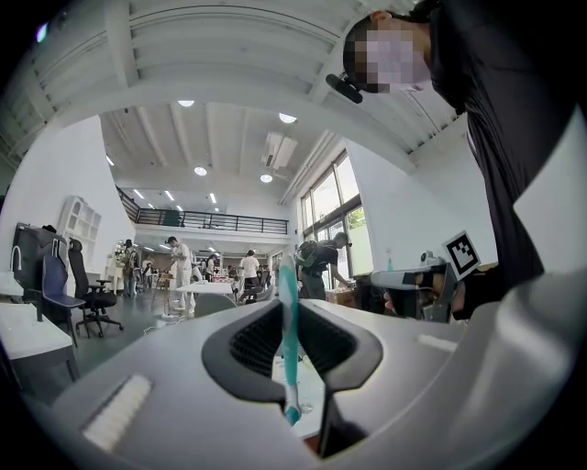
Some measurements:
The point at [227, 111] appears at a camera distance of 3.7 metres.
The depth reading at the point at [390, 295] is 0.2 metres.
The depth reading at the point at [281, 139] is 4.3 metres.
